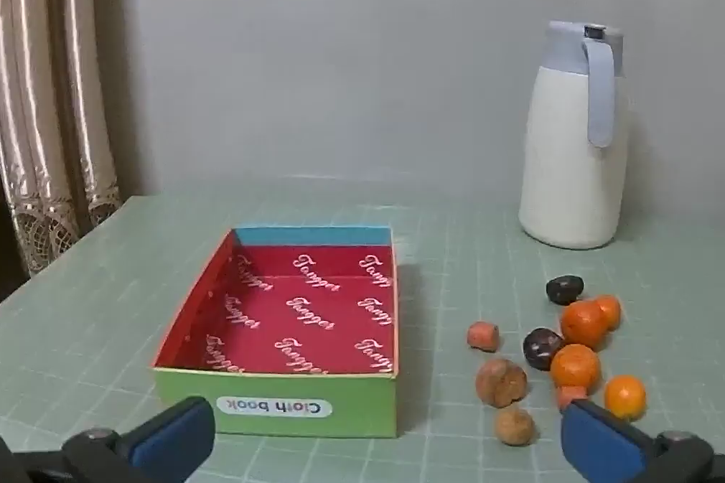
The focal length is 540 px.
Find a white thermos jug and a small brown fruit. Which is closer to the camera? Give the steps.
White thermos jug: pixel (577, 114), depth ≈ 53.4 cm
Small brown fruit: pixel (502, 383), depth ≈ 37.4 cm
Compare the depths: 37.4 < 53.4
Answer: small brown fruit
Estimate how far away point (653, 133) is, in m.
0.672
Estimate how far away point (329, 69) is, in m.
0.703
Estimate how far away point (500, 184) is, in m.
0.740
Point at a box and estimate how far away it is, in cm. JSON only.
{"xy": [286, 328], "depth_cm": 46.4}
